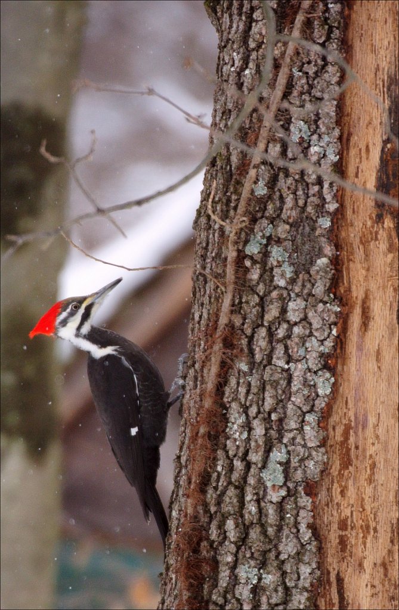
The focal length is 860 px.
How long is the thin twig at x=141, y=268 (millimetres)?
About 202 millimetres
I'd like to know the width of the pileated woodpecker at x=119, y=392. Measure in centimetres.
About 10.7 centimetres
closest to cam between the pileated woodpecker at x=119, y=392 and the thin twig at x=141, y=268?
The thin twig
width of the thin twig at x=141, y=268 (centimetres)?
About 0.3 centimetres
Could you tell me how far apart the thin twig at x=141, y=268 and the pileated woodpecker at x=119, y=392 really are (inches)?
About 13.8 inches
